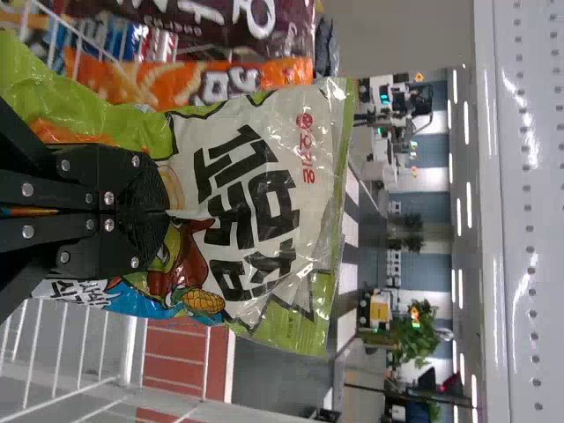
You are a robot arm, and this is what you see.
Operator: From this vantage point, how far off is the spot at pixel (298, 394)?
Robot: 3.843 m
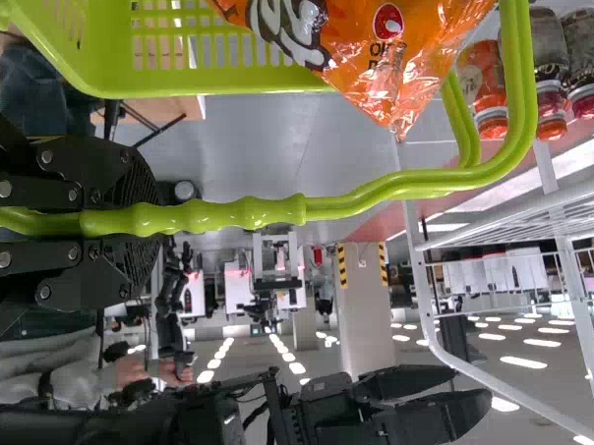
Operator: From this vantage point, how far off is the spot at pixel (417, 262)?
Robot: 0.566 m
